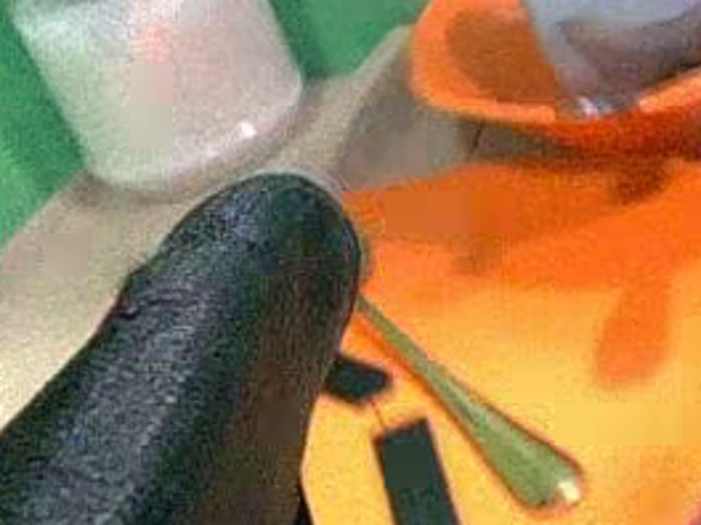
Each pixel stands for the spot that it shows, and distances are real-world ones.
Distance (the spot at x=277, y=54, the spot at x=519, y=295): 21 cm
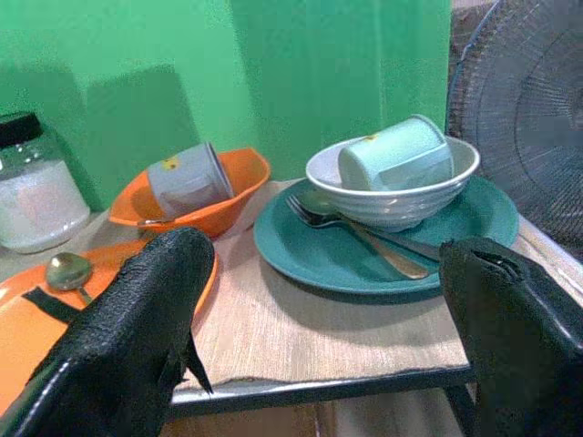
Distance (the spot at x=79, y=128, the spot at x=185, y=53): 18 cm
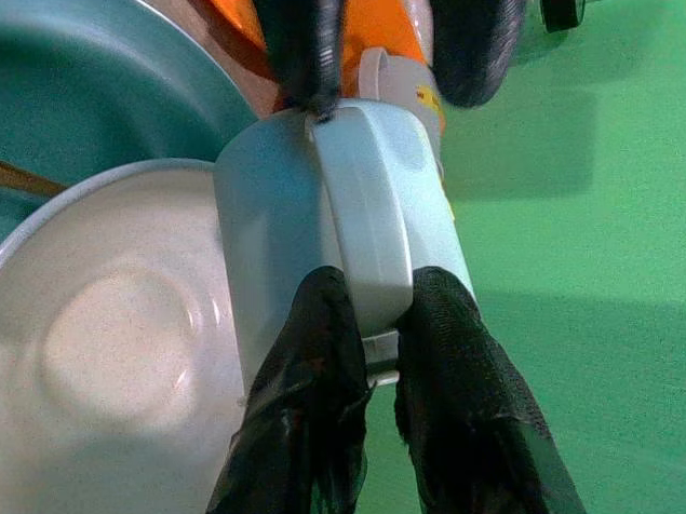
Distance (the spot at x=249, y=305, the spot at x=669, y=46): 41 cm
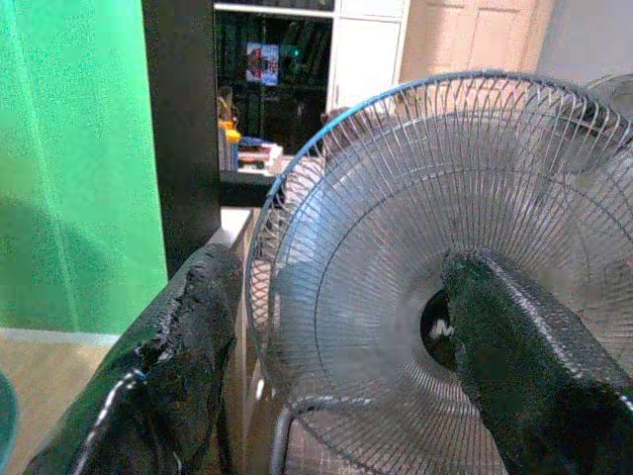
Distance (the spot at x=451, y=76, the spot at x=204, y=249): 28 cm
